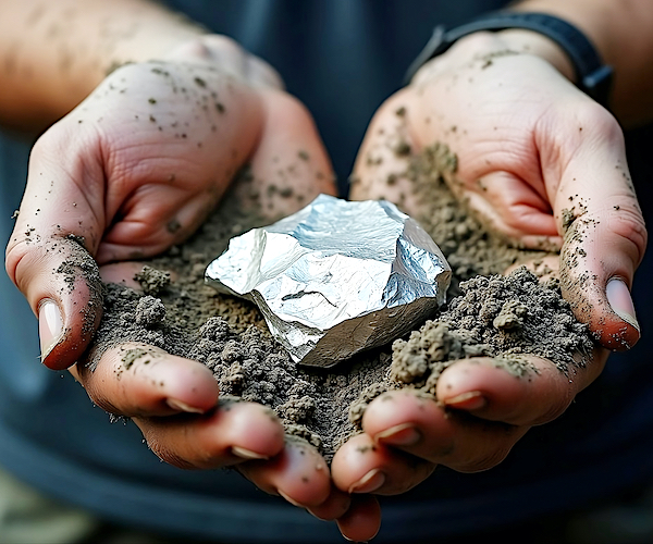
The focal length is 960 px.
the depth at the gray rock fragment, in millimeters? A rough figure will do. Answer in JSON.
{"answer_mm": 259}
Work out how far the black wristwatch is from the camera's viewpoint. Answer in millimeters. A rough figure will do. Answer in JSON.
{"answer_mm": 342}
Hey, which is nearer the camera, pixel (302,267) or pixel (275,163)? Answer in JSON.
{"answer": "pixel (302,267)"}
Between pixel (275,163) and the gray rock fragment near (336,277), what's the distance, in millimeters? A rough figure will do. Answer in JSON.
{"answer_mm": 84}
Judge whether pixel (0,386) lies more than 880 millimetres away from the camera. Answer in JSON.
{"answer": false}
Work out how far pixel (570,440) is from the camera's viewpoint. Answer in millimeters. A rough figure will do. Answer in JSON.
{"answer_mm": 336}
